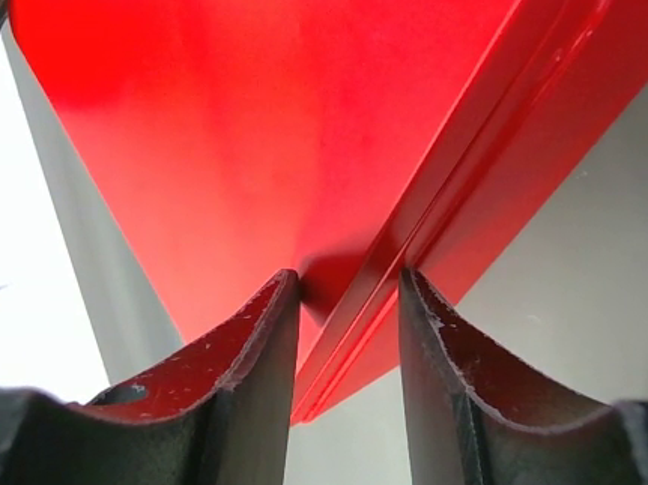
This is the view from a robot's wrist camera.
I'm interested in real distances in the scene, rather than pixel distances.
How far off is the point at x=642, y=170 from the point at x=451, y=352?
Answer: That's roughly 90 mm.
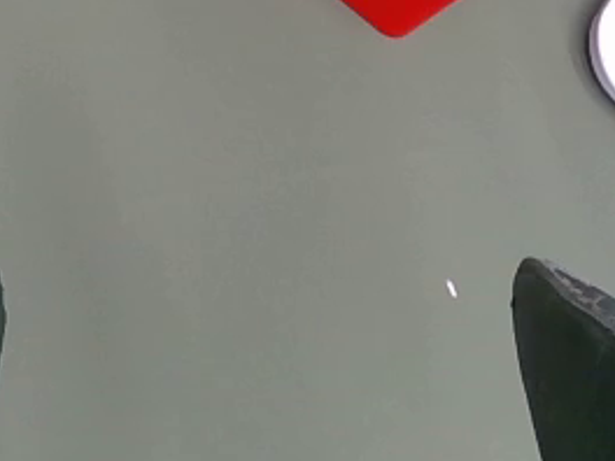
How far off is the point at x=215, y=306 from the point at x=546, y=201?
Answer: That's roughly 182 mm.
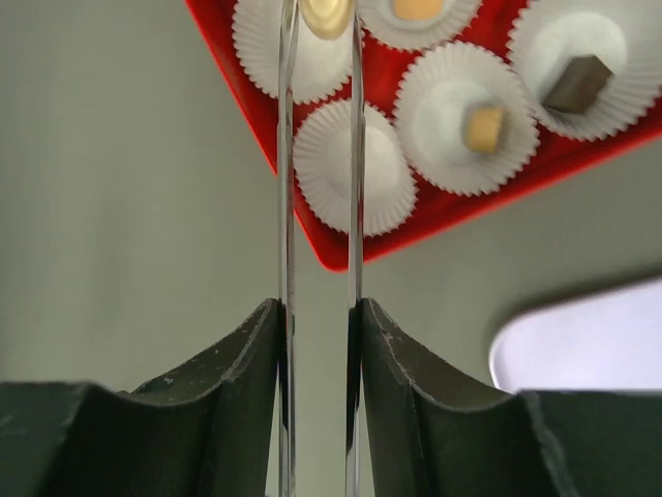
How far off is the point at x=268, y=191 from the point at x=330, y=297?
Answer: That's roughly 85 mm.
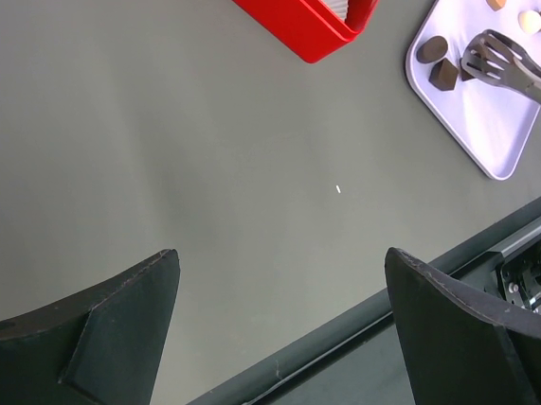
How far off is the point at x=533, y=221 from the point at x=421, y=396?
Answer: That's roughly 538 mm.
